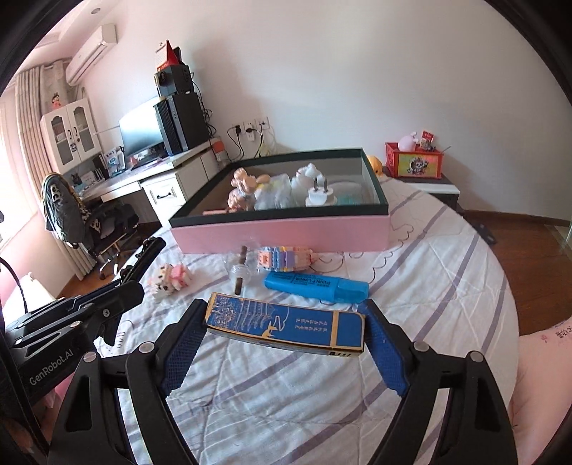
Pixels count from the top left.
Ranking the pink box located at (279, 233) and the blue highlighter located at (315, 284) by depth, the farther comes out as the pink box.
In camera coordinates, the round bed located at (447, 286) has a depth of one hundred sixty-nine millimetres.
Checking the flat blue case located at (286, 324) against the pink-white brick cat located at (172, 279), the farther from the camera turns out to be the pink-white brick cat.
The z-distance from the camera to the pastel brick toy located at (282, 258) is two hundred eight millimetres.
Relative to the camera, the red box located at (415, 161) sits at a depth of one thousand six millimetres.
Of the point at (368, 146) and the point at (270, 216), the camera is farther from the point at (368, 146).
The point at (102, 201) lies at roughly one thousand two hundred seventy-six millimetres from the camera.
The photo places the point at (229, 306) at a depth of one hundred four millimetres.
